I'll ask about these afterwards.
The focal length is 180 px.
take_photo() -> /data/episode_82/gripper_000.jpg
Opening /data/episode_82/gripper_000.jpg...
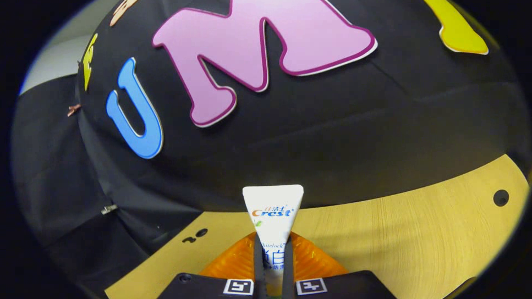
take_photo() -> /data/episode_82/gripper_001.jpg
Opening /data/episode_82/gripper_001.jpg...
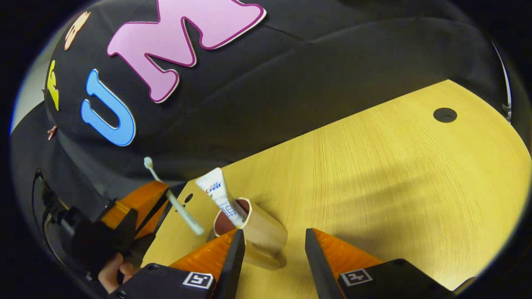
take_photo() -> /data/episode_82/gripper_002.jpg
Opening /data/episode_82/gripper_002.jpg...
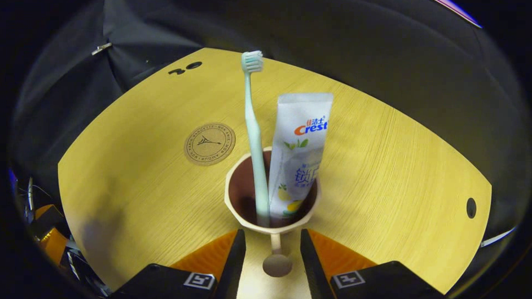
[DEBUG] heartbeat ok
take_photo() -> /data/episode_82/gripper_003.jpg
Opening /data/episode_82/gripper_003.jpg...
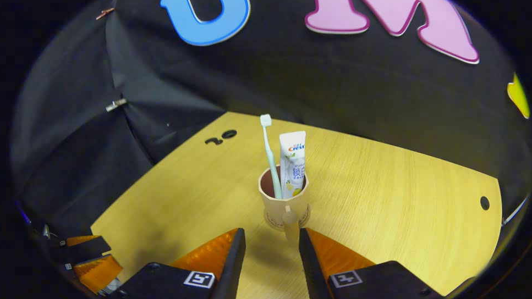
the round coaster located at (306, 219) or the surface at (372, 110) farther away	surface at (372, 110)
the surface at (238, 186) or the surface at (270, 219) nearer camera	surface at (270, 219)
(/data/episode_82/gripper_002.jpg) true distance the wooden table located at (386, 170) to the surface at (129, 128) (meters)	0.537
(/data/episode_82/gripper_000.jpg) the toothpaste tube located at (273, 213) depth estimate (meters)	0.123
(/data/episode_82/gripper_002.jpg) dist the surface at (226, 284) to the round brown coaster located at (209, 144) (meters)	0.245
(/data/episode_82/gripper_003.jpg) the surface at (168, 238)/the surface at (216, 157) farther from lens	surface at (216, 157)
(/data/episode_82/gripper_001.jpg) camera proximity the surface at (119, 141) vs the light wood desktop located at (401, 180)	light wood desktop located at (401, 180)
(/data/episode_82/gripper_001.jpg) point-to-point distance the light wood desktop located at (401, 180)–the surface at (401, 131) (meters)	0.123
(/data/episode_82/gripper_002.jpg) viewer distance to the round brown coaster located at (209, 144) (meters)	0.282
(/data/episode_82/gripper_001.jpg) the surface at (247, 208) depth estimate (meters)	0.240
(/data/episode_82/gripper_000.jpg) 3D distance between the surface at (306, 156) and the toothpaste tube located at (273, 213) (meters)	0.217
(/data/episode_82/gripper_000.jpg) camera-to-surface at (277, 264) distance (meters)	0.097
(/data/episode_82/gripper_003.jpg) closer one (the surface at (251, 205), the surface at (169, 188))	surface at (251, 205)
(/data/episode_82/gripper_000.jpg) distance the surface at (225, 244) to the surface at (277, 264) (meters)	0.414
